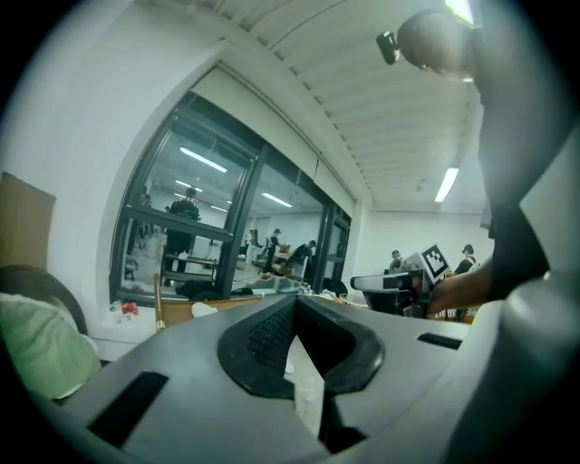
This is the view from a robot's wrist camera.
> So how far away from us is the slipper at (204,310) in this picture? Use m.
The slipper at (204,310) sits about 0.555 m away.
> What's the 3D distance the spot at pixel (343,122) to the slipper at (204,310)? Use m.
2.498 m
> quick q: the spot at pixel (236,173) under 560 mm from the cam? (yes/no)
no
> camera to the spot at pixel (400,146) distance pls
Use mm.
Looks like 1616 mm.
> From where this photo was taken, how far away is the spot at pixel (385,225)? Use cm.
Roughly 329.3 cm from the viewpoint.
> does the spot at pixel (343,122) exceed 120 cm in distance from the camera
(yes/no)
yes
